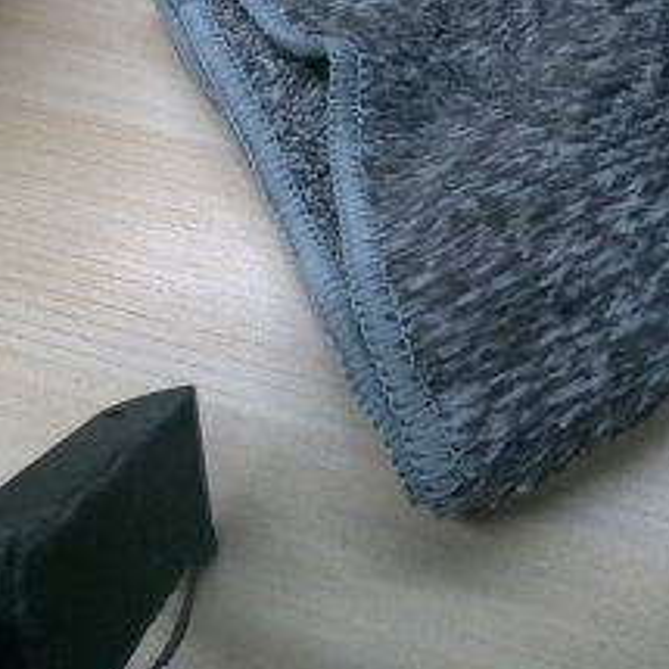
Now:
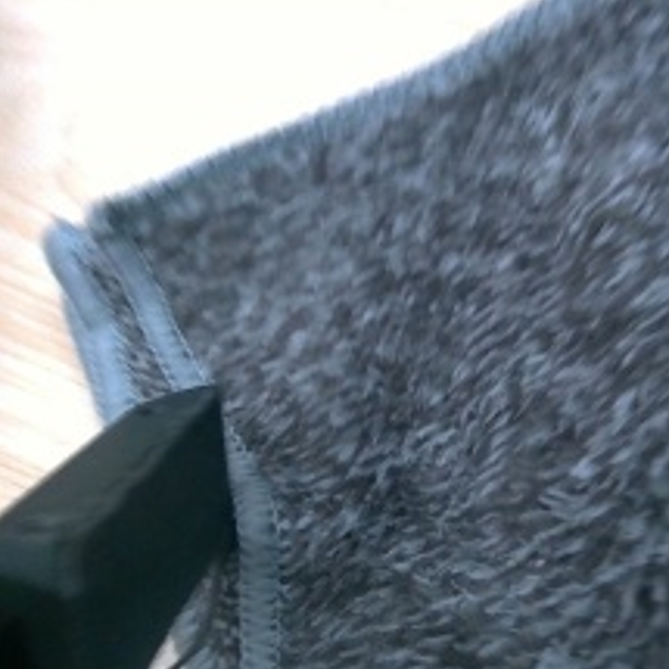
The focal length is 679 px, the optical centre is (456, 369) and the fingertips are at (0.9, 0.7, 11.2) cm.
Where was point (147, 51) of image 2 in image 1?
out of view
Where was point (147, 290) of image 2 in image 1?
out of view
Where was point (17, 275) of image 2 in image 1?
[107, 11]
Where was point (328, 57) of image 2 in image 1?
out of view
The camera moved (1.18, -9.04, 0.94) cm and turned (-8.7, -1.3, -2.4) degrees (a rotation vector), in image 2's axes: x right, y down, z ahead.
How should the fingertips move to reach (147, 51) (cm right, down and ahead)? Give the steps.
In image 1: out of view, so can't triangulate
Depth ≈ 15.1 cm
Right of the camera = (x - centre x) * depth / focal length = (147 - 456) * 15.1 / 679 = -6.9 cm
Down from the camera = (y - centre y) * depth / focal length = (51 - 369) * 15.1 / 679 = -7.1 cm
From the fingertips = (right, down, depth) - fingertips = (-6.9, -7.1, 15.1) - (0.9, 0.7, 11.2) = (-7.8, -7.8, 3.9) cm
Between the fingers? no
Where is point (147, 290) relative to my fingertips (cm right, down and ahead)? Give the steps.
In image 1: out of view, so can't triangulate
Depth ≈ 10.6 cm
Right of the camera = (x - centre x) * depth / focal length = (147 - 456) * 10.6 / 679 = -4.8 cm
Down from the camera = (y - centre y) * depth / focal length = (290 - 369) * 10.6 / 679 = -1.2 cm
From the fingertips = (right, down, depth) - fingertips = (-4.8, -1.2, 10.6) - (0.9, 0.7, 11.2) = (-5.7, -1.9, -0.6) cm
Between the fingers? no
